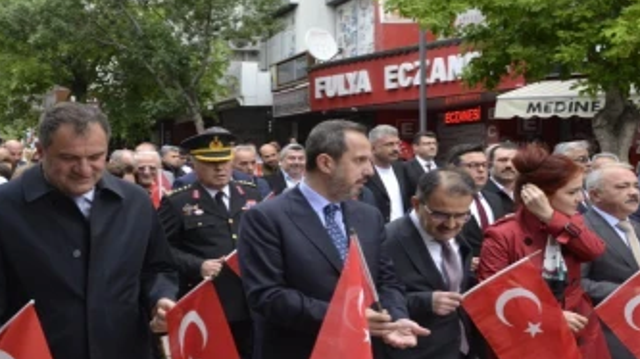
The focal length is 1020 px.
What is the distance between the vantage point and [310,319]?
153 inches

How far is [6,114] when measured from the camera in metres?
29.3

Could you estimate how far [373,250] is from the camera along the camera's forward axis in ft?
14.1

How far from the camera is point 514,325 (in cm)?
459

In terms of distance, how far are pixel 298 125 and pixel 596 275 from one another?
23.1 metres

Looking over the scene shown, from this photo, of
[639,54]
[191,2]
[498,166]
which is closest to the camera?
[498,166]

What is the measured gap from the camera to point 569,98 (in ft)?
51.0

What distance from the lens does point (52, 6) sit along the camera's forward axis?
813 inches

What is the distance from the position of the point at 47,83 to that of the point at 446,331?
2308 centimetres

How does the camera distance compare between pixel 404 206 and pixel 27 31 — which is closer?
pixel 404 206

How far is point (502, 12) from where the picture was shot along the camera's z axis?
1256cm

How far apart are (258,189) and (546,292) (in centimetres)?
319

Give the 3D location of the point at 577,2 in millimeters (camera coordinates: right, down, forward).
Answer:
(3125, -2145, 12570)

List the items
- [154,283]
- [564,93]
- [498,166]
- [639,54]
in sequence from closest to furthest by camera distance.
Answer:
1. [154,283]
2. [498,166]
3. [639,54]
4. [564,93]

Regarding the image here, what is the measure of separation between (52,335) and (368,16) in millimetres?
21305

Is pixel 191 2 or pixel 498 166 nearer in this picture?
pixel 498 166

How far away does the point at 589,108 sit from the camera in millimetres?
15281

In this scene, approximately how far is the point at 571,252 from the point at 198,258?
2765 mm

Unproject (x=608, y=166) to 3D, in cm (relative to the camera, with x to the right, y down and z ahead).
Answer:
(153, -7, 547)

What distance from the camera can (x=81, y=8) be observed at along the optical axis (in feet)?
68.3

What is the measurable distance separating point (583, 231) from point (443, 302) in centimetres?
77

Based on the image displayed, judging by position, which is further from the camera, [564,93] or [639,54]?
[564,93]

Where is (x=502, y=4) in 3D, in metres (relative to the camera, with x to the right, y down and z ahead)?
(2.16, -2.07, 12.24)
